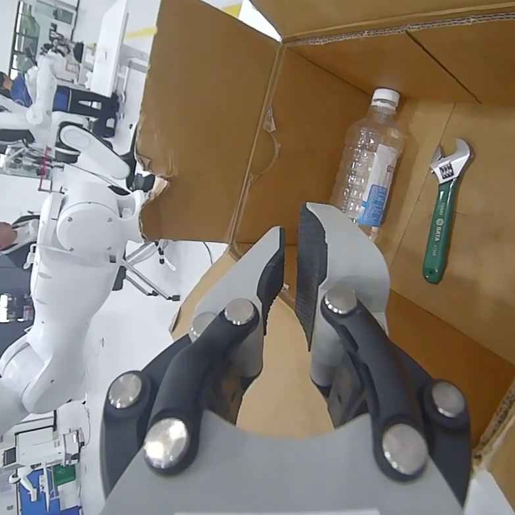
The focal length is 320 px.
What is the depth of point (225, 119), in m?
0.324
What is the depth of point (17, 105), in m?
1.729
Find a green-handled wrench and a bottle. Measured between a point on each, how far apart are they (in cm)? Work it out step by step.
Green-handled wrench: at (446, 168), depth ≈ 33.4 cm
Bottle: at (376, 140), depth ≈ 36.6 cm
Offset in the image plane ≈ 7.9 cm
Depth offset = 36.6 - 33.4 = 3.2 cm
Total distance = √(offset in the image plane² + depth offset²) = √(7.9² + 3.2²) = 8.5 cm
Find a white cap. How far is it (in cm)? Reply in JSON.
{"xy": [385, 96], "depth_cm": 36.6}
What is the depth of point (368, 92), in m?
0.402
